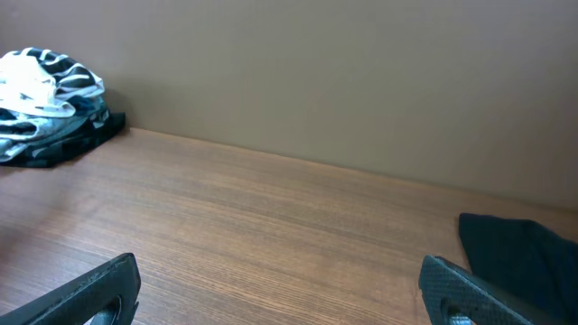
measured depth of pixel 240,24: 56.6 cm
pixel 427,22 depth estimate: 48.2 cm
measured distance pixel 484,293 to pixel 459,40: 53.2 cm
pixel 459,40 depth (from camera): 48.1 cm
closer to viewer pixel 328,283 vs pixel 556,215: pixel 328,283
